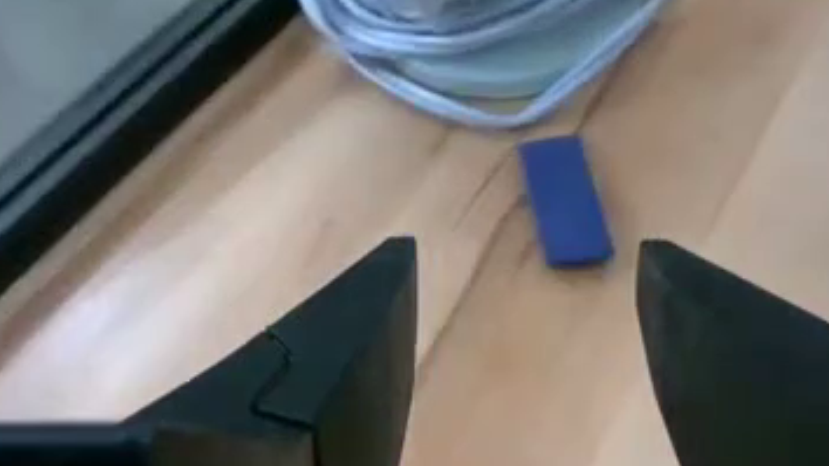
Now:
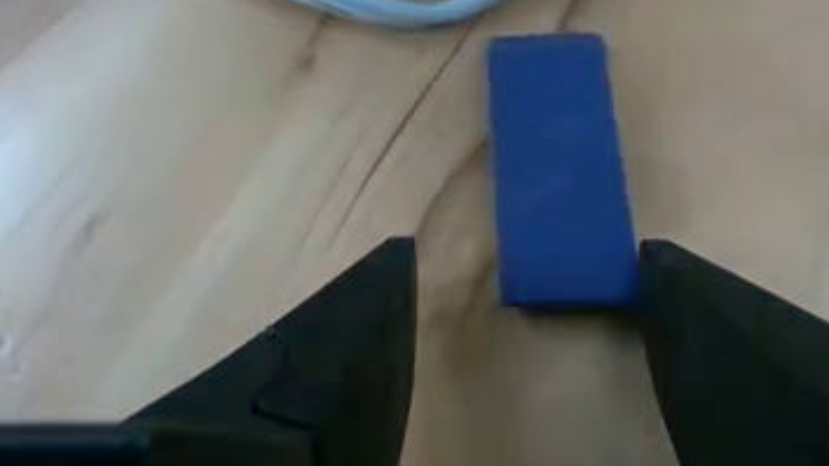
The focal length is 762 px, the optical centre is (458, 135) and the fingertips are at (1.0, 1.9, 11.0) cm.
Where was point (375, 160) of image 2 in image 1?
[474, 196]
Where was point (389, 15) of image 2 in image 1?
[484, 122]
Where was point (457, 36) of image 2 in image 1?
[519, 135]
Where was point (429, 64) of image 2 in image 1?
[505, 148]
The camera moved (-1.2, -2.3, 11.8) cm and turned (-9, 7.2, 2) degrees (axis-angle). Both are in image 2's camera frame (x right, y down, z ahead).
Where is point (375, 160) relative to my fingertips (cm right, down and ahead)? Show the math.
Same point in image 1: (474, 196)
Lens distortion: small
Corrected for the turn = (474, 196) rotated by (9, -7.2, -2) degrees = (378, 77)
Disparity in y = 77 - 160 = -83 px
Pixels from centre = 77 - 135 = -58 px
Depth = (focal length * move down - pixels from centre * move ahead) / disparity = (762 * (-2.3) - (-58) * 11.8) / (-83) = (-1752.6 - (-684.4)) / (-83) = -1068.2 / (-83) = 12.9 cm
Right of the camera = (x - centre x) * depth / focal length = (375 - 458) * 12.9 / 762 = -1.4 cm
Down from the camera = (y - centre y) * depth / focal length = (160 - 135) * 12.9 / 762 = 0.4 cm
From the fingertips = (right, down, depth) - fingertips = (-1.4, 0.4, 12.9) - (1.0, 1.9, 11.0) = (-2.4, -1.5, 1.9) cm
Is that point where the fingertips would close? no
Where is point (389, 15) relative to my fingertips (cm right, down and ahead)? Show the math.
Same point in image 1: (484, 122)
Lens distortion: small, but there's too little parallax to triangulate reliably
Estimated depth: about 13.8 cm
Right of the camera = (x - centre x) * depth / focal length = (389 - 458) * 13.8 / 762 = -1.2 cm
Down from the camera = (y - centre y) * depth / focal length = (15 - 135) * 13.8 / 762 = -2.2 cm
From the fingertips = (right, down, depth) - fingertips = (-1.2, -2.2, 13.8) - (1.0, 1.9, 11.0) = (-2.2, -4.1, 2.8) cm
Is that point where the fingertips would close? no
